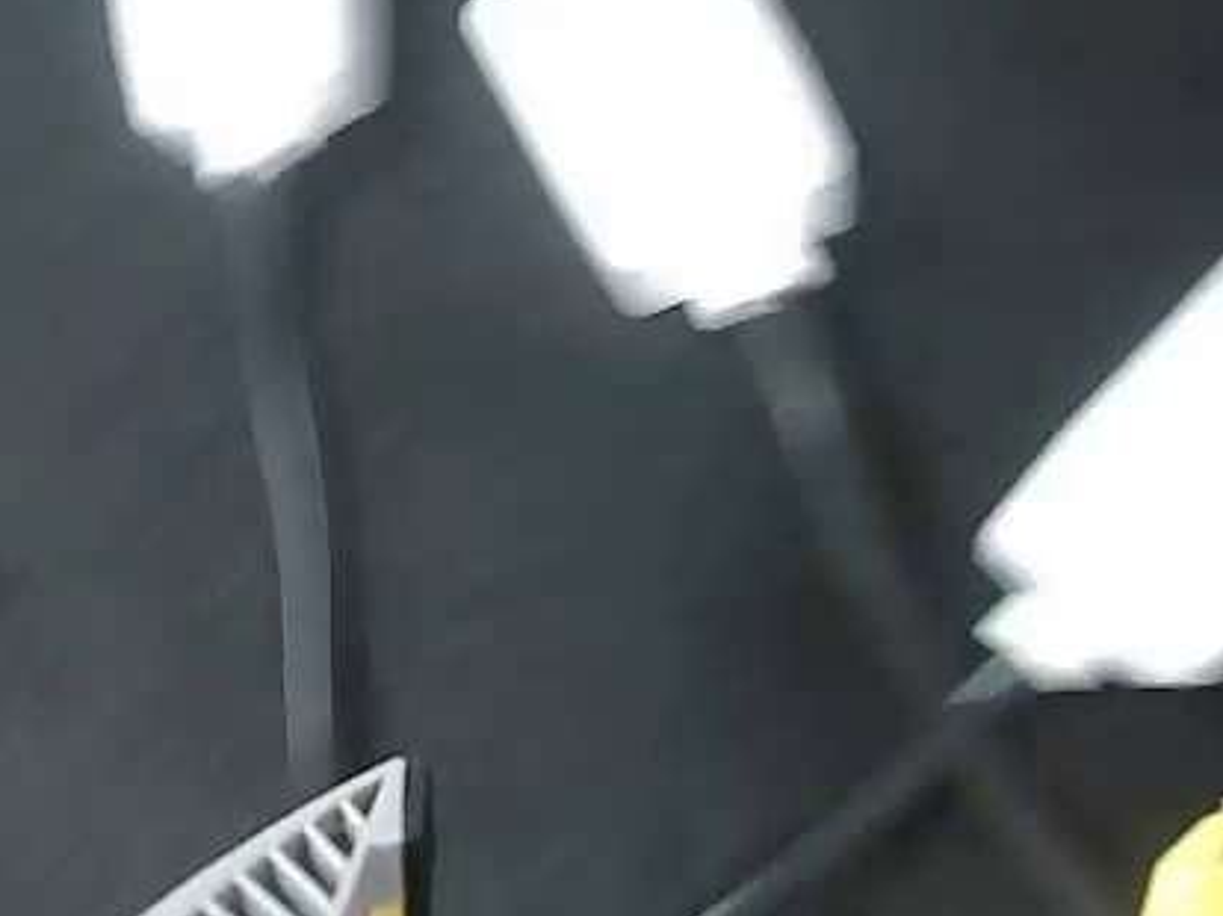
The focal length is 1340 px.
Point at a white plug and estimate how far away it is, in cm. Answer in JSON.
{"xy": [666, 96], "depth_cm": 19.4}
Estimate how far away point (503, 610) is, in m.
0.20
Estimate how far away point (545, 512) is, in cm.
19.8
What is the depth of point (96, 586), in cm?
21.6
